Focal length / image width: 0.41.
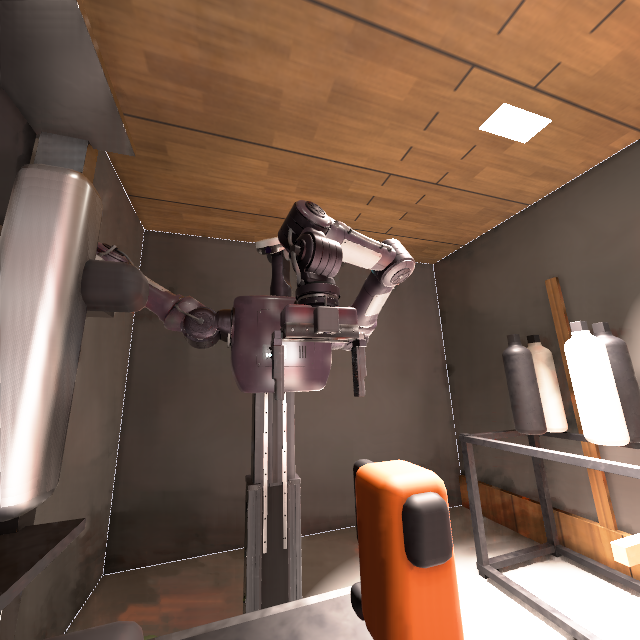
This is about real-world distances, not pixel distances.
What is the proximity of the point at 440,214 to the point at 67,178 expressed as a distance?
2697mm

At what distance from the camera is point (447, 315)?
3.250 metres

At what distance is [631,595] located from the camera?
1624mm

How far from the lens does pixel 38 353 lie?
0.197 metres

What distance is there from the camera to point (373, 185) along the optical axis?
2.099m

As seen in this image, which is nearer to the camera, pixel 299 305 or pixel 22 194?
pixel 22 194

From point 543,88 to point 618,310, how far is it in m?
1.401

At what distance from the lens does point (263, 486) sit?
87.3cm

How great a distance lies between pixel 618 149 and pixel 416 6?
1.707m

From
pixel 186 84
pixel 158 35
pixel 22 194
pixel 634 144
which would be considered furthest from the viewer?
pixel 634 144

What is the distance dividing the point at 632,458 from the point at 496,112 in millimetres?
2178

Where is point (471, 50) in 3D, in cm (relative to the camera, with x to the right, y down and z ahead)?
(66.7, -118.7, 126.7)

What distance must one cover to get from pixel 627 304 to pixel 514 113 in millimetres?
1354

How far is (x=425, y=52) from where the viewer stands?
126.9 cm

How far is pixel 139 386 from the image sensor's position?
2.282 m

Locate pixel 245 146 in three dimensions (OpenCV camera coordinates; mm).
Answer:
(-447, -1041, 1727)

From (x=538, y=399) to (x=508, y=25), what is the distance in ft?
6.599

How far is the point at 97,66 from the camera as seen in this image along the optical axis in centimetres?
81.3

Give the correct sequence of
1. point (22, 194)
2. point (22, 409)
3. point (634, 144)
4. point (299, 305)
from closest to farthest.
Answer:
point (22, 409) < point (22, 194) < point (299, 305) < point (634, 144)

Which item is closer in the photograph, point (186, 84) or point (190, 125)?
point (186, 84)

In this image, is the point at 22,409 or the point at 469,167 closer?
the point at 22,409

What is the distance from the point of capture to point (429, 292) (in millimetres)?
3398

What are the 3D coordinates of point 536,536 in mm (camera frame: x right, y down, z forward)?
(1653, 1653, 2197)
